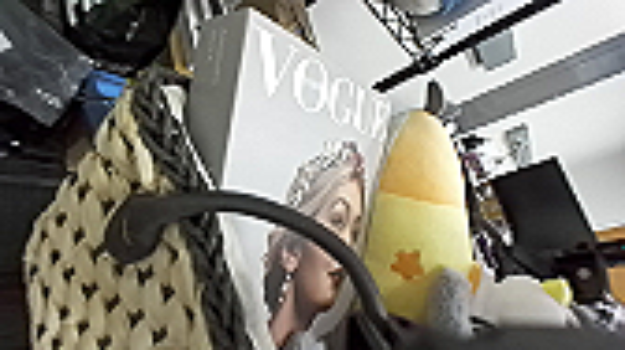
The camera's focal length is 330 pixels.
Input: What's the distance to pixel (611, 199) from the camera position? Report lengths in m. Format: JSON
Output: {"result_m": 2.984}
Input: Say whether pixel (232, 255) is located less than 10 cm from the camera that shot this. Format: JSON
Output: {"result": false}
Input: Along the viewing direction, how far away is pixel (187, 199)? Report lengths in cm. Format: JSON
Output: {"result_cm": 13.6}
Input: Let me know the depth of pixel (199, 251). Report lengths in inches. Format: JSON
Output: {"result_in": 5.7}
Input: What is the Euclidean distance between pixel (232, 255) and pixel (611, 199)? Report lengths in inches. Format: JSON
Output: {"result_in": 155.9}
